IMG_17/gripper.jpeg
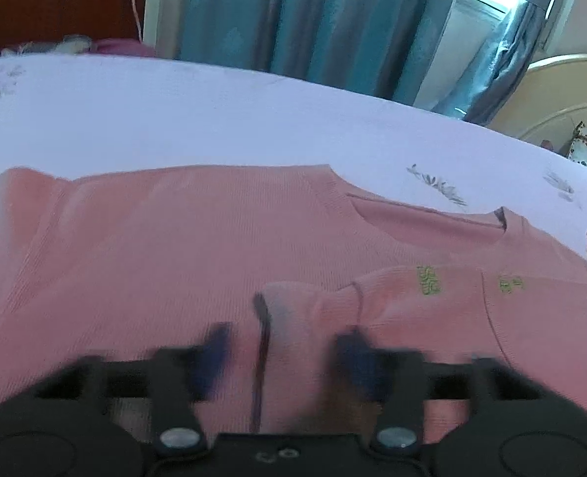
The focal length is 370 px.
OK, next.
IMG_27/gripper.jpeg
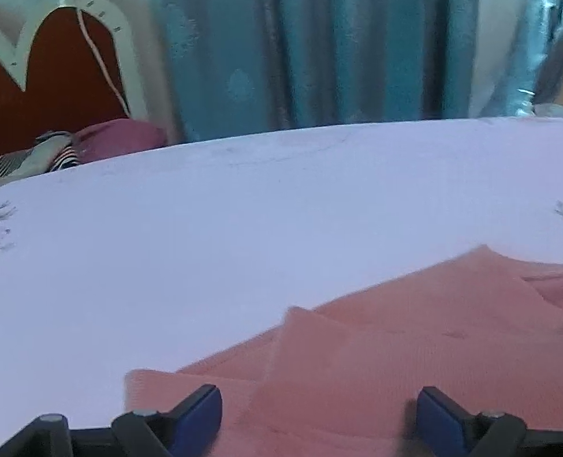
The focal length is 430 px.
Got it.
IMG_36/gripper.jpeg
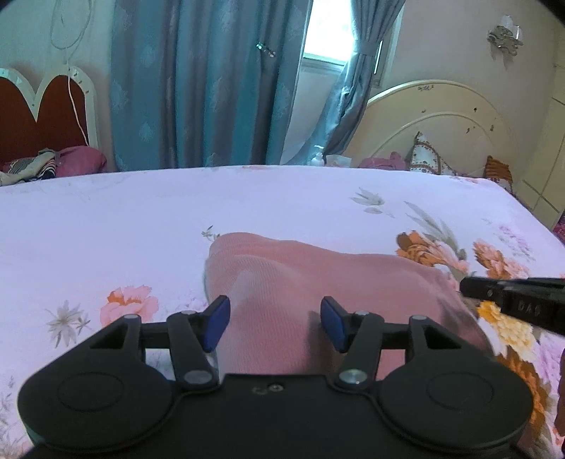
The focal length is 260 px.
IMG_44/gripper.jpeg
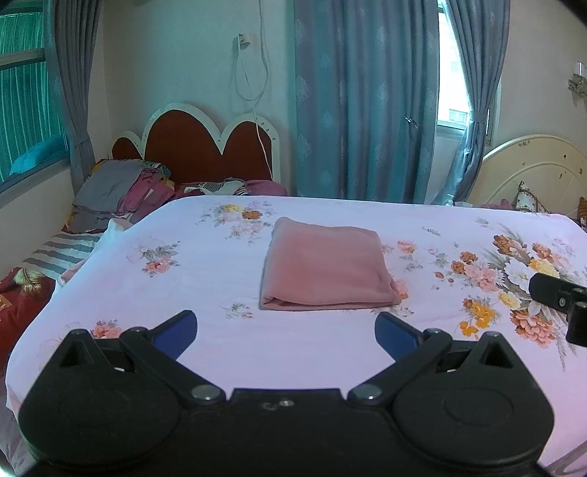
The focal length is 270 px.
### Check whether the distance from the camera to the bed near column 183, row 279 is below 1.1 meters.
Yes.

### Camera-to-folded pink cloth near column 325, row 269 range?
0.53 meters.

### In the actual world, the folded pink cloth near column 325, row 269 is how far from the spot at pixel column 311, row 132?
1.21 meters.

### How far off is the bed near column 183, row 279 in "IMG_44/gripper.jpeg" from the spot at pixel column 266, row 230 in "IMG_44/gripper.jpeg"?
0.27 meters.

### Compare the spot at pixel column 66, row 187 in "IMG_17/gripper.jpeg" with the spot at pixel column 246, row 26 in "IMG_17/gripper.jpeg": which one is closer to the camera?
The spot at pixel column 66, row 187 in "IMG_17/gripper.jpeg".

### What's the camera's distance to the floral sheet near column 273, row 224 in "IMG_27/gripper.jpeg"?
0.28 meters.

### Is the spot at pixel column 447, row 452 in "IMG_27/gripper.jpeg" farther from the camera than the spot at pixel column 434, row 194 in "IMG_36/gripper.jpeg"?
No.

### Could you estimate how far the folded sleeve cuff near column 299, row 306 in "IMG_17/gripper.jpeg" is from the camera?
0.17 meters.

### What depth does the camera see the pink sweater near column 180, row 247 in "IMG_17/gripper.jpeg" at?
0.19 meters.

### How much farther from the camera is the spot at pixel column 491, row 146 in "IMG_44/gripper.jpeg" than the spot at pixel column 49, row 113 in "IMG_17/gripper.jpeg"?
1.11 meters.

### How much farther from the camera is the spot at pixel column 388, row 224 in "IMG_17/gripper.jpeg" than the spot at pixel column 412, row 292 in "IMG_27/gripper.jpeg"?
0.04 meters.

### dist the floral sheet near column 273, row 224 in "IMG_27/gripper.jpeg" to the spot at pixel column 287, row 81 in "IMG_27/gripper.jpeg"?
0.96 meters.

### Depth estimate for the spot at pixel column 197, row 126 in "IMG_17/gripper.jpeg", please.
0.30 meters.

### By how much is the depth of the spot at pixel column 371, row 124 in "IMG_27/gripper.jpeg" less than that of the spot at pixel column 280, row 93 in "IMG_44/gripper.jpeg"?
1.10 meters.

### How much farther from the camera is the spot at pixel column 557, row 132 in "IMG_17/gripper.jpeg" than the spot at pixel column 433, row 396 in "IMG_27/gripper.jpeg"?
1.09 meters.

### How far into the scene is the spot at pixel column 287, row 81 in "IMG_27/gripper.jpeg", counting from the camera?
1.15 meters.

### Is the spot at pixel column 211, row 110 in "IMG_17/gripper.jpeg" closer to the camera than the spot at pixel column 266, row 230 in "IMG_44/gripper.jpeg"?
Yes.

